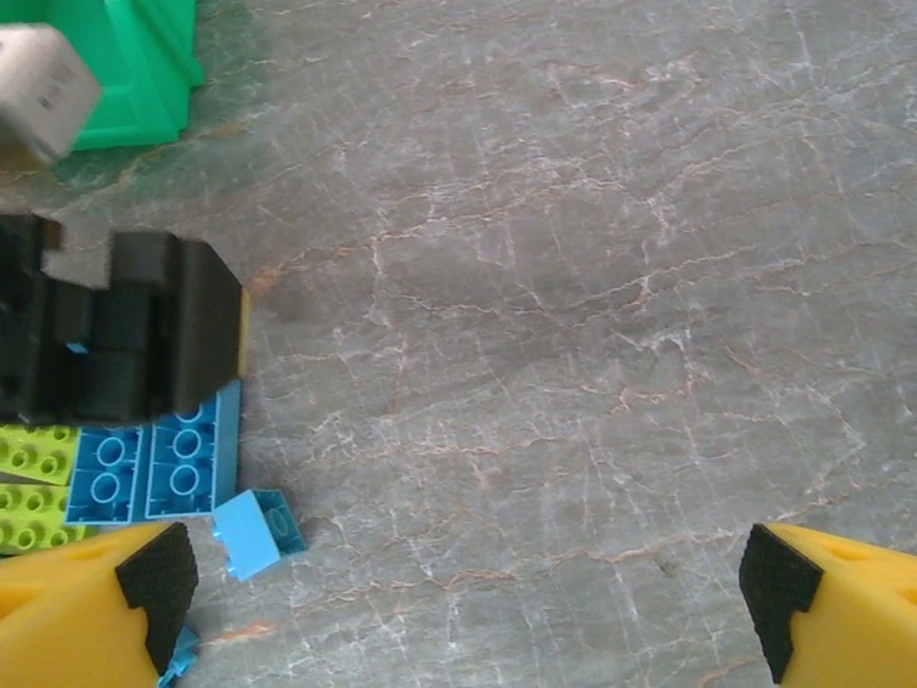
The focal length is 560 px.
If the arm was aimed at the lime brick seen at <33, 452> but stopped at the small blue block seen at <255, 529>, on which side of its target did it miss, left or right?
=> right
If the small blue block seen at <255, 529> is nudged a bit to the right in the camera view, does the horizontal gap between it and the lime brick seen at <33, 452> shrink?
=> no
